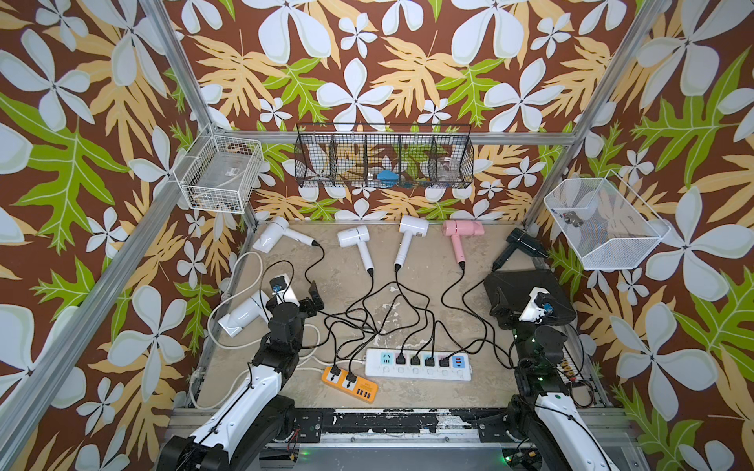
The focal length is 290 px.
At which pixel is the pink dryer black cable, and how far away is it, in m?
(429, 362), 0.814 m
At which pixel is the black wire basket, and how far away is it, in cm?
(333, 155), 98.3 cm
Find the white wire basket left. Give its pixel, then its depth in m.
(213, 172), 0.871 m
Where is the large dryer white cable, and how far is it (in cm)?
(212, 338), 91.8 cm
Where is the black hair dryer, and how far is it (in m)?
(526, 242), 1.115 m
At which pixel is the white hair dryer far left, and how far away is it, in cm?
(277, 228), 114.2 cm
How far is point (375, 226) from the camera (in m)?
1.228
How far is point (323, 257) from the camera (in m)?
1.114
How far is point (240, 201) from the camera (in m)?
0.792
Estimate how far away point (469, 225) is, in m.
1.143
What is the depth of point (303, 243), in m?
1.146
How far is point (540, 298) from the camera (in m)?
0.666
